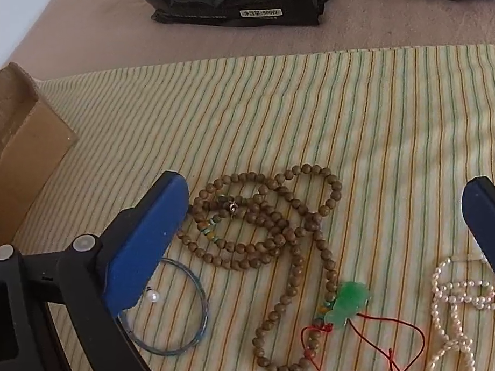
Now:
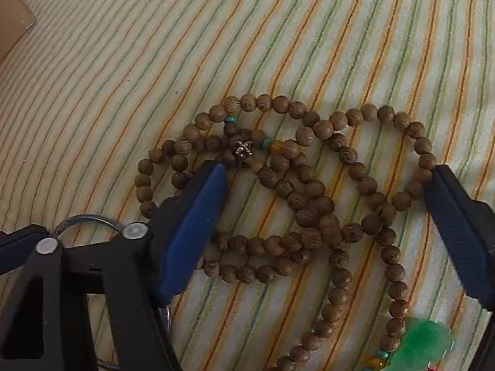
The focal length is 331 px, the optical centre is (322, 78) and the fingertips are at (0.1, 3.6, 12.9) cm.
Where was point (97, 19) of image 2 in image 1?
[129, 134]
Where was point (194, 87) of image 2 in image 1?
[203, 172]
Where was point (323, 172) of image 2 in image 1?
[280, 207]
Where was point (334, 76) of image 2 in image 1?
[282, 152]
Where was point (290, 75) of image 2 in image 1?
[257, 157]
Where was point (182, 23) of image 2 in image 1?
[189, 132]
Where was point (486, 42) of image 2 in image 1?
[378, 111]
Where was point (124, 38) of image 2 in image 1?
[152, 146]
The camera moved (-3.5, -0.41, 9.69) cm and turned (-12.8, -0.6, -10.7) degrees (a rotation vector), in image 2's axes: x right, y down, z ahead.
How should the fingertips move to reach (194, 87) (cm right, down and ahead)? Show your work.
Match in image 1: (203, 172)
Lens distortion: too large to triangulate
Estimated depth ≈ 13.8 cm
Right of the camera ≈ -5.6 cm
Down from the camera ≈ 0.4 cm
From the fingertips = (right, down, depth) - fingertips = (-5.6, 0.4, 13.8) - (0.1, 3.6, 12.9) = (-5.7, -3.2, 0.9) cm
If I closed now, would that point be between the fingertips? no
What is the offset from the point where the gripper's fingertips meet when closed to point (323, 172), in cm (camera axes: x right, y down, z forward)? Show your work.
Match in image 1: (280, 207)
Lens distortion: too large to triangulate
Estimated depth ≈ 11.5 cm
Right of the camera = (x - centre x) × depth / focal length = (323 - 322) × 11.5 / 331 = 0.0 cm
Down from the camera = (y - centre y) × depth / focal length = (172 - 78) × 11.5 / 331 = 3.3 cm
From the fingertips = (right, down, depth) - fingertips = (0.0, 3.3, 11.5) - (0.1, 3.6, 12.9) = (-0.1, -0.3, -1.4) cm
If I closed now, would that point be between the fingertips? yes
